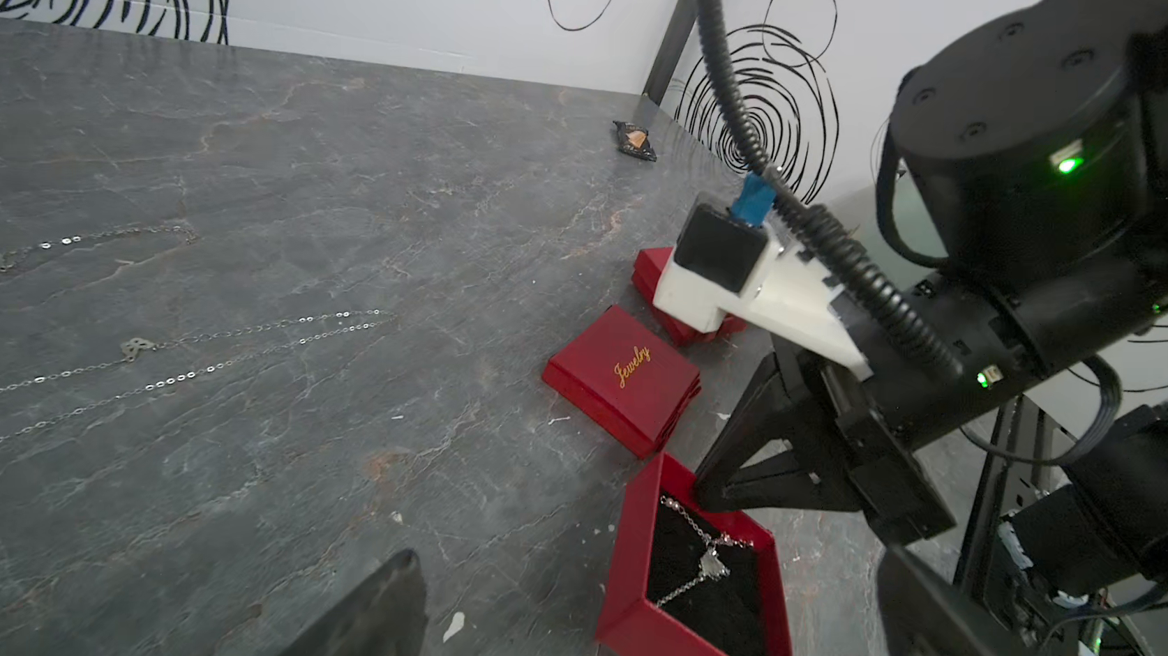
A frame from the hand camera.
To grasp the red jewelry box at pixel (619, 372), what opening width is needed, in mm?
I'd say 86 millimetres.
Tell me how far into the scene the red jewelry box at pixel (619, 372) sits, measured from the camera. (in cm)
Roughly 32.1 centimetres from the viewpoint.
